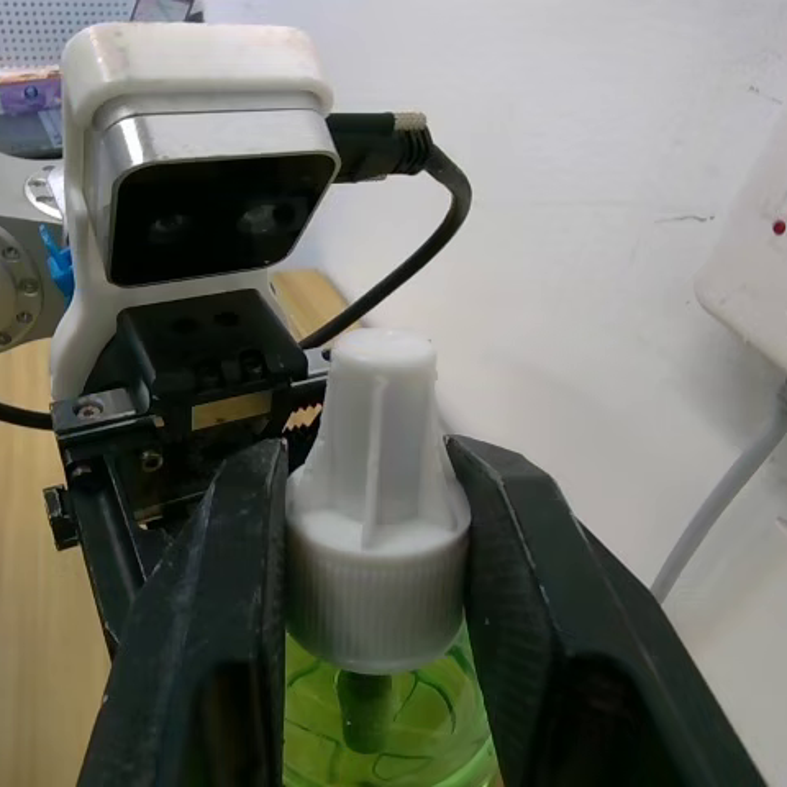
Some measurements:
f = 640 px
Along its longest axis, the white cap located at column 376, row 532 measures 1.8 inches.
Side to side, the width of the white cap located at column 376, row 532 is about 0.9 inches.
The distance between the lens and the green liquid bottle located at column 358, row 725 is 3.8 inches.
